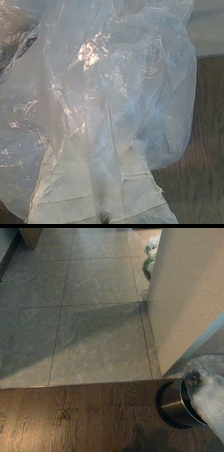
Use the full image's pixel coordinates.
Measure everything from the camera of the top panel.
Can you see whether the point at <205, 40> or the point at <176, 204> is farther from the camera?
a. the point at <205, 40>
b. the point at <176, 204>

a.

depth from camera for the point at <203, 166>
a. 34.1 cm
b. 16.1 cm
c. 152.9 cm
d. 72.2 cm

d.

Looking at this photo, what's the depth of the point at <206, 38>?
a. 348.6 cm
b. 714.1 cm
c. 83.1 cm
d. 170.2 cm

c.

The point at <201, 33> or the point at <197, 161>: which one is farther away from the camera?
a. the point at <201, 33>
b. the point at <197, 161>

a.

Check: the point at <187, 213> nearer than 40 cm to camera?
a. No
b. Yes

a.

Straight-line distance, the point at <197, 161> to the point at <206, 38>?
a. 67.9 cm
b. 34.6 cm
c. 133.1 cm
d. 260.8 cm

b.

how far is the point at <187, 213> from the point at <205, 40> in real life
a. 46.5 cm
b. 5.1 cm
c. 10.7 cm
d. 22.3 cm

a.

